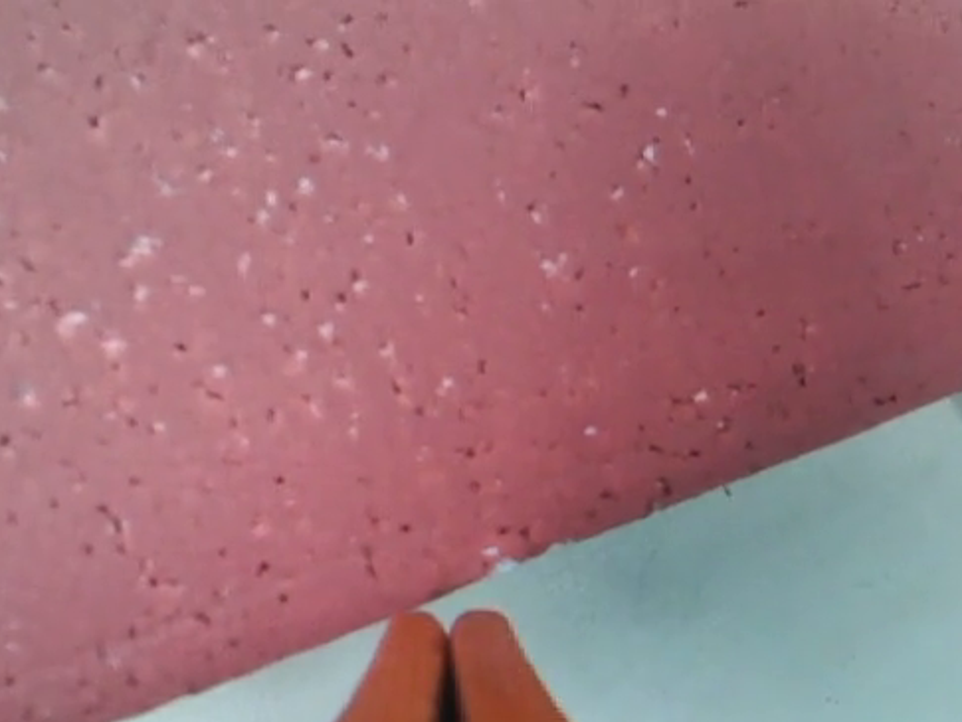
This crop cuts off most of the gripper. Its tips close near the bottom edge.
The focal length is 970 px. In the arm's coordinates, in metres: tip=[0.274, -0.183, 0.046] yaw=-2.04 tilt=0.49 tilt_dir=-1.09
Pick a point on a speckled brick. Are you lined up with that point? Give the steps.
Speckled brick: pixel (234, 325)
Where the gripper would land: (350, 617)
Offset right in the picture ~ -0.026 m
Offset up in the picture ~ 0.044 m
Picture right, in the arm's axes = (cos(yaw), sin(yaw)) = (cos(-2.04), sin(-2.04)) = (-0.452, -0.892)
Picture up, in the arm's axes = (-sin(yaw), cos(yaw)) = (0.892, -0.452)
Move = offset right * picture right + offset up * picture up = -0.026 * (-0.452, -0.892) + 0.044 * (0.892, -0.452) = (0.051, 0.003) m
Goal = tip + move = (0.274, -0.183) + (0.051, 0.003) = (0.325, -0.180) m
Distance to move = sqrt(0.051**2 + 0.003**2) = 0.051 m
Lined up (within 0.02 m)? 0.051 >= 0.02, so no
